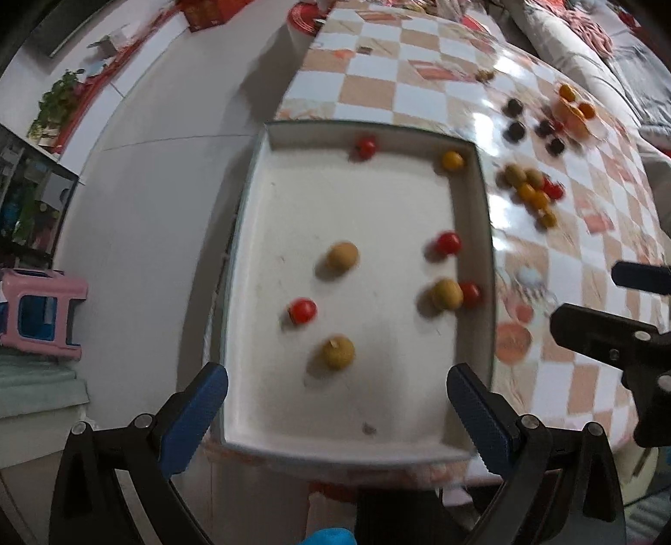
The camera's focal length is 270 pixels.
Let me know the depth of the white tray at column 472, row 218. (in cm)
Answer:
22.7 cm.
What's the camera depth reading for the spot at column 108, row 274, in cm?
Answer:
83.5 cm.
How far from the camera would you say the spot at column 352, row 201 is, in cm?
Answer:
24.0 cm.
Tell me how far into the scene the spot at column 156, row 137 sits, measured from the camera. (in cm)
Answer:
96.4 cm.
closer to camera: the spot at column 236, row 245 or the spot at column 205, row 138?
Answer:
The spot at column 236, row 245.
